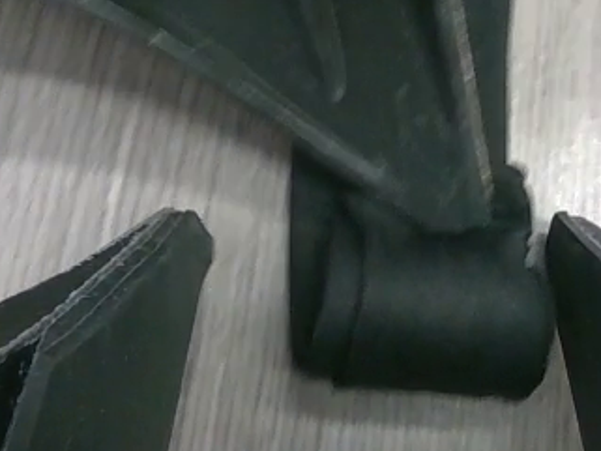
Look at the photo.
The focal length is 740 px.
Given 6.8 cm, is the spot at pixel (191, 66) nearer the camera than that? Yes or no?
No

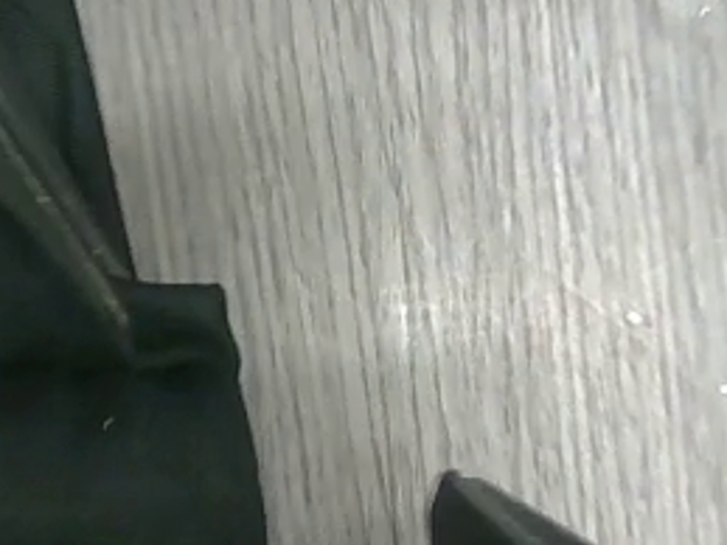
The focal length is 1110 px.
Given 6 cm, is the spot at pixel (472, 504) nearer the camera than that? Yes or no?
No

